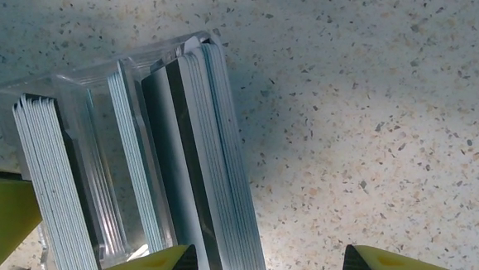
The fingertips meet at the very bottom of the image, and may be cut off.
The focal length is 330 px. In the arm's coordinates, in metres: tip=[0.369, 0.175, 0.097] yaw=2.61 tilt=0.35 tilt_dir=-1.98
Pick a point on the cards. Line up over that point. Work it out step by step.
Cards: pixel (208, 188)
Going straight down, the gripper lands at: (276, 186)
Gap right in the picture ≈ -0.021 m
Gap up in the picture ≈ 0.018 m
Picture right, in the arm's axes = (cos(yaw), sin(yaw)) = (cos(2.61), sin(2.61)) = (-0.862, 0.507)
Picture up, in the arm's axes = (-sin(yaw), cos(yaw)) = (-0.507, -0.862)
Move = gap right × picture right + gap up × picture up = -0.021 × (-0.862, 0.507) + 0.018 × (-0.507, -0.862) = (0.009, -0.026) m
Goal = tip + move = (0.369, 0.175) + (0.009, -0.026) = (0.378, 0.149) m
Distance to move = √(0.009² + (-0.026)²) = 0.028 m
Lined up already (within 0.02 m)? 0.028 ≥ 0.02, so no
